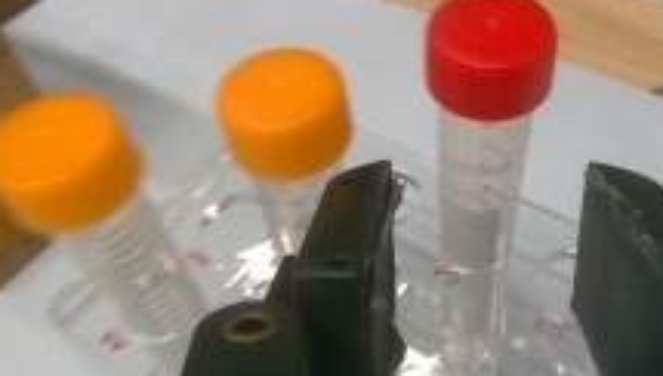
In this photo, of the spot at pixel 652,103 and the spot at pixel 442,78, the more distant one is the spot at pixel 652,103.
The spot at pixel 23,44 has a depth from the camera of 35 centimeters.
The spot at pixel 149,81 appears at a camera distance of 31 centimeters.
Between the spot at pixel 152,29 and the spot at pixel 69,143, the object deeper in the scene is the spot at pixel 152,29.
